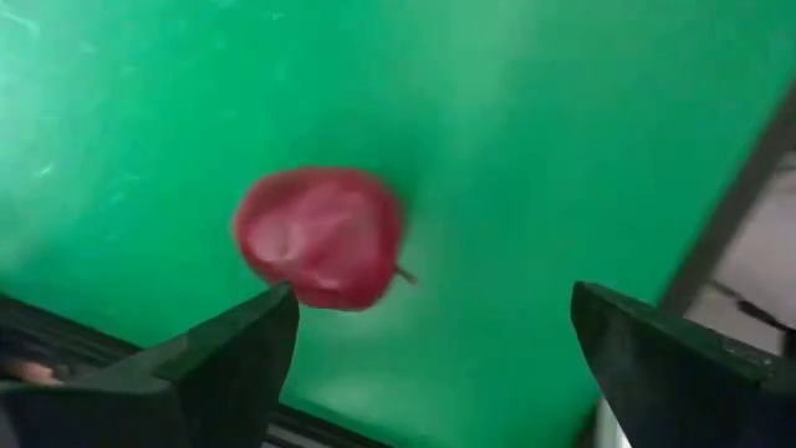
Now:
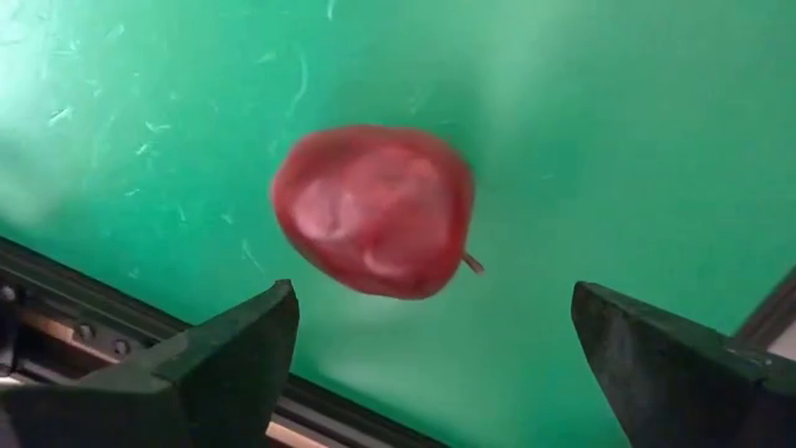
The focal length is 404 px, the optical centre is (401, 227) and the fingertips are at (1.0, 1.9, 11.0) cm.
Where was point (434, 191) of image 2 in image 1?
[365, 217]
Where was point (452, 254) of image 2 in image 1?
[384, 268]
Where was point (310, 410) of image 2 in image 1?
[291, 433]
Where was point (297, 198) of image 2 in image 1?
[254, 229]
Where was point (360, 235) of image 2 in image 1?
[306, 256]
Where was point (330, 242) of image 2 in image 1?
[282, 263]
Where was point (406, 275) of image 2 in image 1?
[345, 286]
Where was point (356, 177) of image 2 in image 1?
[302, 209]
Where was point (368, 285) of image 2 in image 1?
[316, 298]
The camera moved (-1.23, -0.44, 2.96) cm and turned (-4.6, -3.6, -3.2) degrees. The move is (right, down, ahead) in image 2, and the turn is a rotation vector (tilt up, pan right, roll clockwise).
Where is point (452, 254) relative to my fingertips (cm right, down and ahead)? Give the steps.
In image 1: (384, 268)
Lens distortion: small
With the camera's turn undone = (384, 268) rotated by (4.6, 3.6, 3.2) degrees = (408, 235)
Disparity in x = 408 - 452 = -44 px
Pixels from centre = 408 - 401 = 7 px
Depth = (focal length * move right - pixels from centre * move ahead) / disparity = (404 * (-1.23) - 7 * 2.96) / (-44) = (-496.92 - 20.72) / (-44) = -517.64 / (-44) = 11.8 cm
Right of the camera = (x - centre x) * depth / focal length = (452 - 401) * 11.8 / 404 = 1.5 cm
Down from the camera = (y - centre y) * depth / focal length = (254 - 227) * 11.8 / 404 = 0.8 cm
From the fingertips = (right, down, depth) - fingertips = (1.5, 0.8, 11.8) - (1.0, 1.9, 11.0) = (0.5, -1.1, 0.8) cm
Between the fingers? maybe
